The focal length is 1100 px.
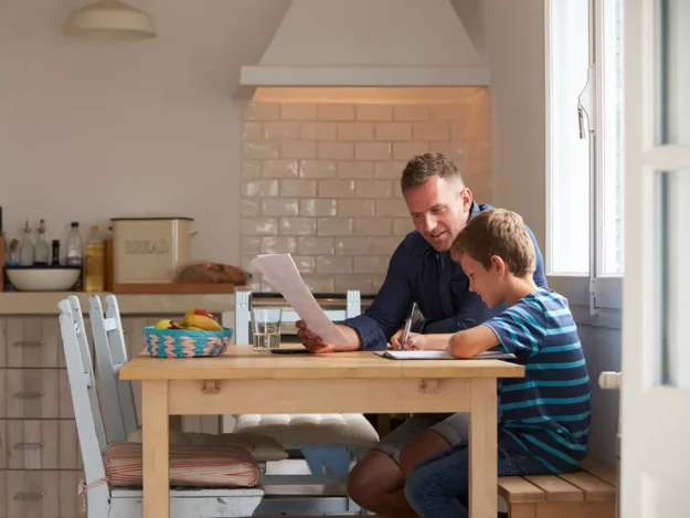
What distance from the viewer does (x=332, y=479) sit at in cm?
395

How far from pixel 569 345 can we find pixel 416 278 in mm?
790

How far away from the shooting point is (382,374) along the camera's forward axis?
2.53m

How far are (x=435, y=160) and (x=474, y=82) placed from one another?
1.60 meters

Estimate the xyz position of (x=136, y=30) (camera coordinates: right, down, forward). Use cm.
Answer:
(-91, -99, 478)

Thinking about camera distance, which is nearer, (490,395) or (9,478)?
(490,395)

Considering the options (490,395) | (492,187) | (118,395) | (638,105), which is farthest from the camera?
(492,187)

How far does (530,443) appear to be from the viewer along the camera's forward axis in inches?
110

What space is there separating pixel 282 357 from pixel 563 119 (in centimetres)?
151

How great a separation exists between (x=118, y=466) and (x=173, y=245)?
2.39 meters

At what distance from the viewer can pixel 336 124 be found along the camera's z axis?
5.50m

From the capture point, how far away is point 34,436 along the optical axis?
4859 mm

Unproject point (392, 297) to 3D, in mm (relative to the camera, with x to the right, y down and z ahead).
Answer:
(152, 124, 3520)

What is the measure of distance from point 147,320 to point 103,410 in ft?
1.53

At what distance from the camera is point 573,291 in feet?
11.5

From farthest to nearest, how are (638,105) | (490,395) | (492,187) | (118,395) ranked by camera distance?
(492,187), (118,395), (490,395), (638,105)

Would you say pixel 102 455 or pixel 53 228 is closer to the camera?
pixel 102 455

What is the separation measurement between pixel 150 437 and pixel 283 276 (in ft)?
1.72

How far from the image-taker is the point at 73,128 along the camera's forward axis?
5.44 meters

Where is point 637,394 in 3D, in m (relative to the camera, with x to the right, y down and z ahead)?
(0.53, 0.25, 1.99)

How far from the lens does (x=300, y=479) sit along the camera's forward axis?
4.02 m

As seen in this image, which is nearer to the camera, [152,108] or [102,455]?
[102,455]

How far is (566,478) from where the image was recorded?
278 cm
